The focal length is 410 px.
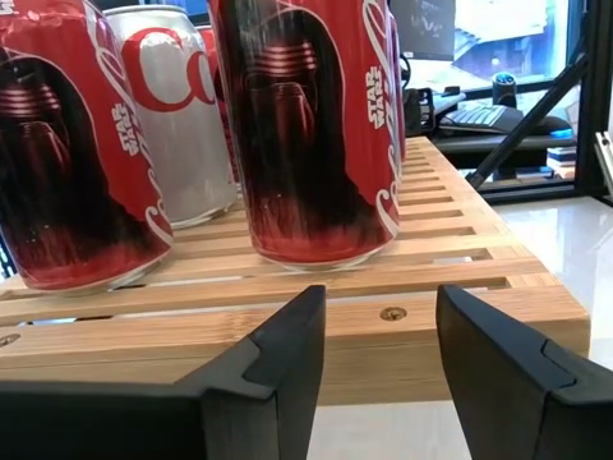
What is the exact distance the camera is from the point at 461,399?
8.4 centimetres

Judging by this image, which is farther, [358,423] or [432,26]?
[432,26]

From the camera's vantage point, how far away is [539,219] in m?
0.622

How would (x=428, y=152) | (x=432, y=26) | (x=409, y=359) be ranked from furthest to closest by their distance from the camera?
(x=432, y=26) → (x=428, y=152) → (x=409, y=359)

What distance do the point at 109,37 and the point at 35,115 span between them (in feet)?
0.153

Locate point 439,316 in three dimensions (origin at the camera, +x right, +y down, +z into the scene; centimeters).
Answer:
(3.2, 2.1, 9.8)

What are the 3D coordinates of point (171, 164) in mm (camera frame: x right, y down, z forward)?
(-78, -38, 245)

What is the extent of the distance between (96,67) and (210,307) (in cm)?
10.3

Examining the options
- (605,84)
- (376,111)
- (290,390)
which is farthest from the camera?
(605,84)

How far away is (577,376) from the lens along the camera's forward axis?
0.058 metres

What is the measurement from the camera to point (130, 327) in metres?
0.152

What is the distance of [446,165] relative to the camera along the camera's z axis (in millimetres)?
321

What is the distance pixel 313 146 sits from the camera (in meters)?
0.143

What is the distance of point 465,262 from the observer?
0.156 m

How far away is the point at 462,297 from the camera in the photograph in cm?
9.3

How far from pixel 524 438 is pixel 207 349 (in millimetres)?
99

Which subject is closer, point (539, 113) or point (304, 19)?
point (304, 19)

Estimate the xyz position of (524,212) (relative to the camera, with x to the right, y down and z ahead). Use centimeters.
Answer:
(36.1, -2.9, 66.2)

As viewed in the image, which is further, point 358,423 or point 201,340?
point 358,423

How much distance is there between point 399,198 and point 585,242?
1.370ft

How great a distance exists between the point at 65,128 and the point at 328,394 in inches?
5.30

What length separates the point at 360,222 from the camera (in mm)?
155

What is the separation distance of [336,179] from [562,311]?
8.3cm
